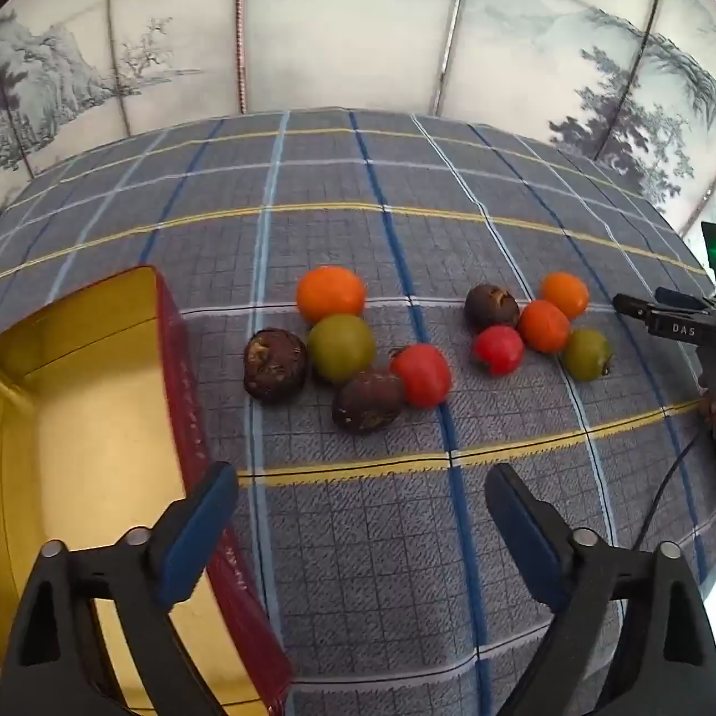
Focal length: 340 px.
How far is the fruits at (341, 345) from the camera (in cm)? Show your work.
Real size ≈ 3.6 cm
Edges: (313, 364), (370, 327)
Size in the image = √((370 − 313)² + (364 − 327)²) = 68 px
Depth = focal length × real size ÷ size in the image = 340 × 3.6 ÷ 68 = 18.0 cm
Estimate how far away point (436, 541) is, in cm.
15.0
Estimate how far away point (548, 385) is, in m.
0.205
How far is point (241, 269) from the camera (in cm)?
23.0
